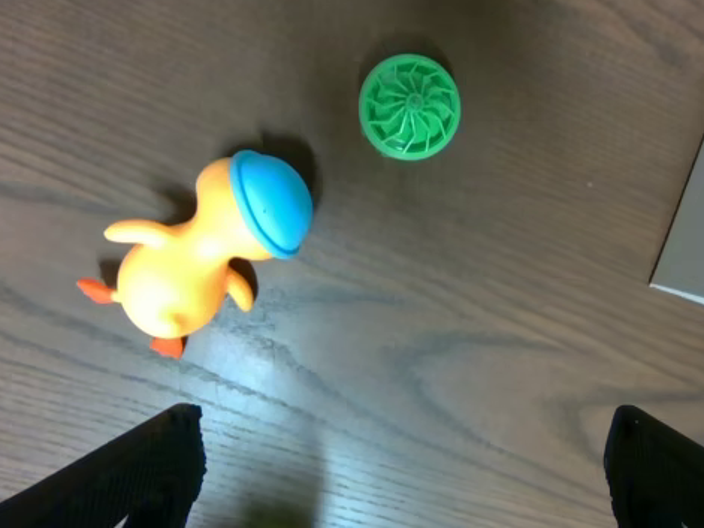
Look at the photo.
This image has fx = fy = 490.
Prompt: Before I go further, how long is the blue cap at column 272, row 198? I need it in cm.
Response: 5.1 centimetres

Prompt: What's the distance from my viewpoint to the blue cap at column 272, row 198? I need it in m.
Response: 0.216 metres

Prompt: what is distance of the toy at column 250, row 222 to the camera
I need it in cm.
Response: 21.2 centimetres

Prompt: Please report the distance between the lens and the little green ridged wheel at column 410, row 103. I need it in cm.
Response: 23.8 centimetres

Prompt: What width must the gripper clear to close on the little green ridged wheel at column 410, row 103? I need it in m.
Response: 0.050 metres

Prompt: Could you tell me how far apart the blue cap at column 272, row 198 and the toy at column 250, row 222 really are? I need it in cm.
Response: 1.5 centimetres

